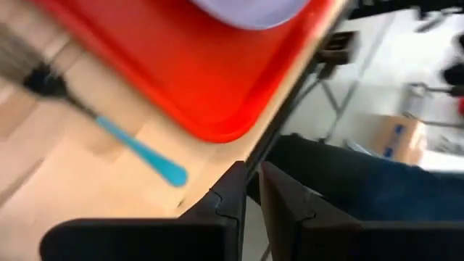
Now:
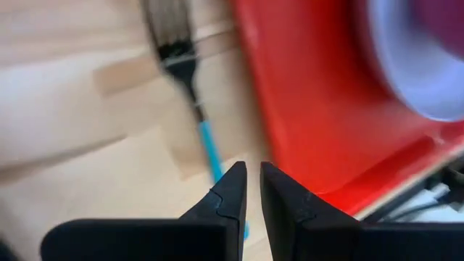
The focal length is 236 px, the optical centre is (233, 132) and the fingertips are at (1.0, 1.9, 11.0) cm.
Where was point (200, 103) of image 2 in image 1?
[87, 106]
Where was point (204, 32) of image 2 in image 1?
[52, 51]
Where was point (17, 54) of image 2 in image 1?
out of view
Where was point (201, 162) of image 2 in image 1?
[117, 145]
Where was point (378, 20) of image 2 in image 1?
out of view
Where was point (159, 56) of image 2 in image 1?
[29, 88]
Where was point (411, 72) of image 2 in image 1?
out of view
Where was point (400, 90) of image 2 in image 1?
[233, 20]
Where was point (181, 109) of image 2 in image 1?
[75, 118]
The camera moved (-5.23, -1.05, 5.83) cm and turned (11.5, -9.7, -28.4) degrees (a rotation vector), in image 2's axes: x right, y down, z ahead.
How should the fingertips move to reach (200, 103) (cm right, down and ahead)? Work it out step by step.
Match in image 1: (87, 106)
Lens distortion: small
With the camera's turn undone = (87, 106) rotated by (-11.5, 9.7, 28.4) degrees = (154, 101)
Disparity in x = 154 - 200 = -46 px
Pixels from centre = 154 - 233 = -79 px
Depth = (focal length * move right - pixels from centre * move ahead) / disparity = (236 * (-5.23) - (-79) * 5.83) / (-46) = (-1234.28 - (-460.57)) / (-46) = -773.71 / (-46) = 16.8 cm
Right of the camera = (x - centre x) * depth / focal length = (200 - 233) * 16.8 / 236 = -2.3 cm
Down from the camera = (y - centre y) * depth / focal length = (103 - 132) * 16.8 / 236 = -2.1 cm
Offset = (right, down, depth) - fingertips = (-2.3, -2.1, 16.8) - (1.0, 1.9, 11.0) = (-3.3, -4.0, 5.8) cm
Would closing now pinch that exact spot? no
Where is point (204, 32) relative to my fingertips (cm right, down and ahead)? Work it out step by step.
Match in image 1: (52, 51)
Lens distortion: small
With the camera's turn undone = (52, 51) rotated by (-11.5, 9.7, 28.4) degrees = (156, 49)
Disparity in x = 156 - 204 = -48 px
Pixels from centre = 156 - 233 = -77 px
Depth = (focal length * move right - pixels from centre * move ahead) / disparity = (236 * (-5.23) - (-77) * 5.83) / (-48) = (-1234.28 - (-448.91)) / (-48) = -785.37 / (-48) = 16.4 cm
Right of the camera = (x - centre x) * depth / focal length = (204 - 233) * 16.4 / 236 = -2.0 cm
Down from the camera = (y - centre y) * depth / focal length = (32 - 132) * 16.4 / 236 = -6.9 cm
Offset = (right, down, depth) - fingertips = (-2.0, -6.9, 16.4) - (1.0, 1.9, 11.0) = (-3.0, -8.8, 5.4) cm
Would closing now pinch that exact spot? no
